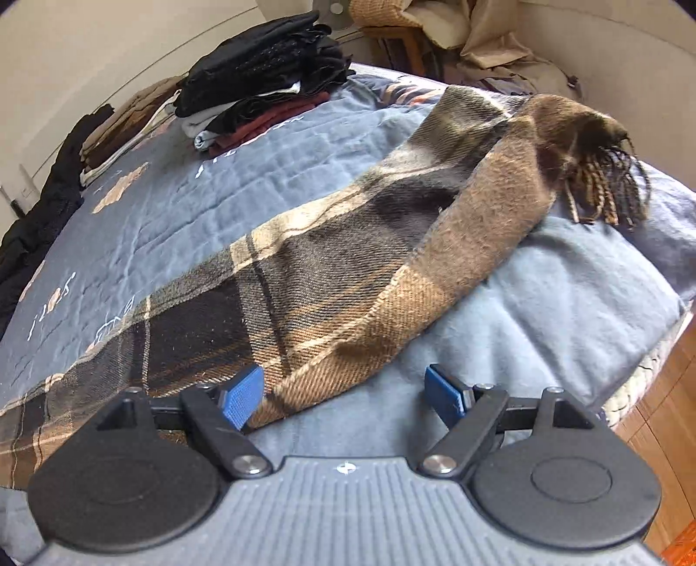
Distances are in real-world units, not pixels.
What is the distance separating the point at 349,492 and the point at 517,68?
1.084 meters

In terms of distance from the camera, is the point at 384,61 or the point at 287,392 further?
the point at 384,61

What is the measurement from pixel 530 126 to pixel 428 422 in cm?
19.9

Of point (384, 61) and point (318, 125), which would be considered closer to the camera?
point (318, 125)

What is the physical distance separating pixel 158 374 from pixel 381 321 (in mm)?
183

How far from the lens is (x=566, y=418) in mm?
69

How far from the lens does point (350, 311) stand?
0.193 metres

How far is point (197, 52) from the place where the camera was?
1257 millimetres

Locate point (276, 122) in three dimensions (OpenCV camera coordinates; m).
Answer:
(-0.115, -0.292, 0.492)

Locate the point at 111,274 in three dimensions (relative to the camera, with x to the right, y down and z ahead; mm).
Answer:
(-349, -29, 397)

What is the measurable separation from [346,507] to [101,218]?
2.914 ft

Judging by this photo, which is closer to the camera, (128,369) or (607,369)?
(607,369)

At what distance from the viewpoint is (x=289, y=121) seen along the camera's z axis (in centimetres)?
46.4

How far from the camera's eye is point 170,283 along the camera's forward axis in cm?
29.0

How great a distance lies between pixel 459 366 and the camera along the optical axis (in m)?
0.149

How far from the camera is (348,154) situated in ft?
1.043

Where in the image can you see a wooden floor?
(665, 435)

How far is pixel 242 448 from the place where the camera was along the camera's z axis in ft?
0.203

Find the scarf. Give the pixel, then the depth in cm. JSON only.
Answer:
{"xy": [330, 270], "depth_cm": 21.6}
